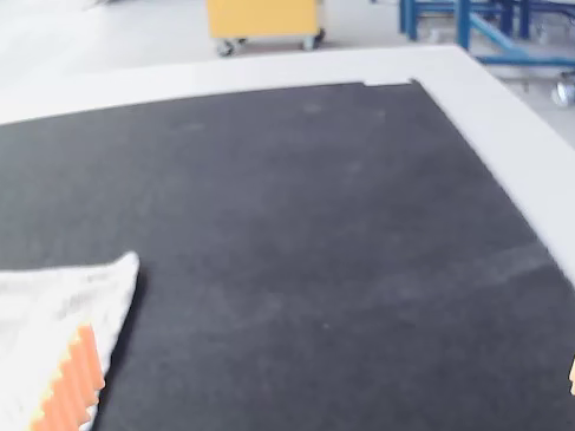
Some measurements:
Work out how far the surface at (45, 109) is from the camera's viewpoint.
938 millimetres
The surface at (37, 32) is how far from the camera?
5655 millimetres
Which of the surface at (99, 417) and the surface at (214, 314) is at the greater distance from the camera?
the surface at (214, 314)
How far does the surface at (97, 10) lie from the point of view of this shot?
6270 millimetres
